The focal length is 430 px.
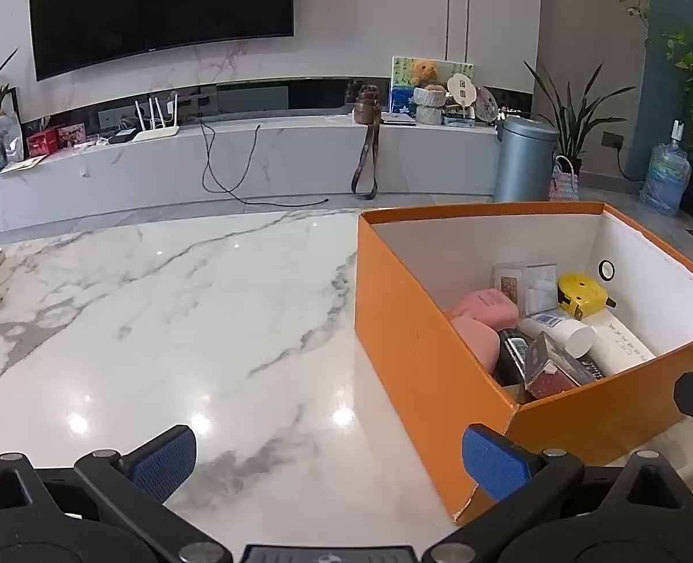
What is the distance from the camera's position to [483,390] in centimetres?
18.6

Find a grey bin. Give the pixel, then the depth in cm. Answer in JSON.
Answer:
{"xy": [522, 159], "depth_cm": 161.7}

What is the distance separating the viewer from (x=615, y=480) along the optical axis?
79 mm

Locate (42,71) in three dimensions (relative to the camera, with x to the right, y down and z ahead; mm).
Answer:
(-1367, -1021, 1429)

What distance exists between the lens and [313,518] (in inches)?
9.29

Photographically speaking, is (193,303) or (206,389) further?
(193,303)

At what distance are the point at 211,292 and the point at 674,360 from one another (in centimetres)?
42.7

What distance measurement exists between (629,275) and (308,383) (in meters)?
0.352

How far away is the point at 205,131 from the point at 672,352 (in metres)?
1.738

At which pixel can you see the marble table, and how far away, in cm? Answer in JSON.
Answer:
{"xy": [155, 323], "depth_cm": 39.8}

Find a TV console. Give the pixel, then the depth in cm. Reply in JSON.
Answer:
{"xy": [220, 162], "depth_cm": 167.5}

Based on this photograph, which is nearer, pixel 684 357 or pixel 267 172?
pixel 684 357

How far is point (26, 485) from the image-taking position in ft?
0.211

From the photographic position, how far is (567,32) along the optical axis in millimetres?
1743

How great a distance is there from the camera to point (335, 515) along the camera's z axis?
238mm

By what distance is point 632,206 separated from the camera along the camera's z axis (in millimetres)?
2042

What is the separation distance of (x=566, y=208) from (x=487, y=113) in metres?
1.678

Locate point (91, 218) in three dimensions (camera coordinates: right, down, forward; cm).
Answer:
(-112.8, -30.6, 165.8)

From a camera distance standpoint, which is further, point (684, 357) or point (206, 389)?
point (206, 389)

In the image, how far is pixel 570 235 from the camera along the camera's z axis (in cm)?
41.6
